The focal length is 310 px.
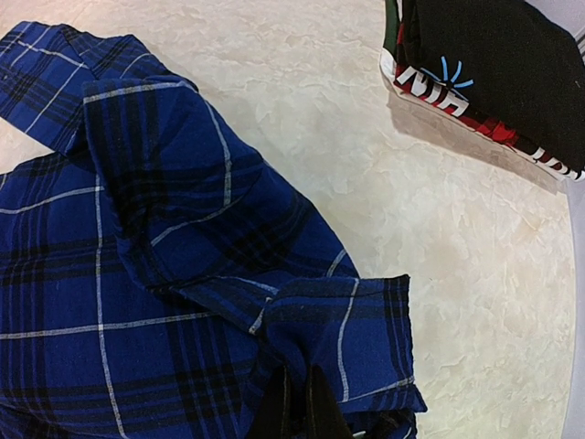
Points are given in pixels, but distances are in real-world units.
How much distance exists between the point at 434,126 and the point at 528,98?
0.344 feet

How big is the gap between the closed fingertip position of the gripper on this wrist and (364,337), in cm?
3.3

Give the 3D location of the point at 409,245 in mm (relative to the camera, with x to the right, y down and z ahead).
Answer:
(97, 23, 250)

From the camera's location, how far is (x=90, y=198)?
0.656 feet

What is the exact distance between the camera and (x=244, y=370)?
18.6 centimetres

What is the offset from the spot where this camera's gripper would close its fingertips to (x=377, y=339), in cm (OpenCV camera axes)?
(3.2, -0.4, 2.3)

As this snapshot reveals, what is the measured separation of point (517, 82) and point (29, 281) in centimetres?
42.8

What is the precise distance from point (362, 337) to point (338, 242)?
11.6cm

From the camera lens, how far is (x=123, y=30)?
0.28 m

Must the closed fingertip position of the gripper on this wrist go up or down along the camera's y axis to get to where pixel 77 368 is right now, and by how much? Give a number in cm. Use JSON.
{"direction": "down", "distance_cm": 4.2}

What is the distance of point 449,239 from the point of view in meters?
0.26

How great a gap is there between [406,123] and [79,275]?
311 mm

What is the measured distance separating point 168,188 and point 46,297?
4.75 inches

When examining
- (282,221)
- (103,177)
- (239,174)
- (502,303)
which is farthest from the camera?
(502,303)

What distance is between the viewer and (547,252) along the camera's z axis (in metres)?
0.27

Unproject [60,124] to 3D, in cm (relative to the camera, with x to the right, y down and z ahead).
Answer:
(-22.8, -9.1, 23.6)

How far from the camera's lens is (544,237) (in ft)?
0.91

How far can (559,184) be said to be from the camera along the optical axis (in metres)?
0.30

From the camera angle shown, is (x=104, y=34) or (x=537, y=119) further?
(x=104, y=34)

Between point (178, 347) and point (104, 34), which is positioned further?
point (104, 34)

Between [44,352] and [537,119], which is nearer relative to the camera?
[44,352]

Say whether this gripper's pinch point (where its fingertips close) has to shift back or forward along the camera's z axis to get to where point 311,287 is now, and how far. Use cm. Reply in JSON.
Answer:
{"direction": "forward", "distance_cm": 1.9}

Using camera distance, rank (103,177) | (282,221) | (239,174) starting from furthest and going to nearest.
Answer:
(282,221) > (239,174) > (103,177)

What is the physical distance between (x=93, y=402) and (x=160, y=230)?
12.3cm

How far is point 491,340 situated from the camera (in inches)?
9.20

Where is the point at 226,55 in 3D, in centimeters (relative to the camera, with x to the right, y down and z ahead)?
(-6.9, -16.6, 28.4)

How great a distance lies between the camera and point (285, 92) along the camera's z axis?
278mm
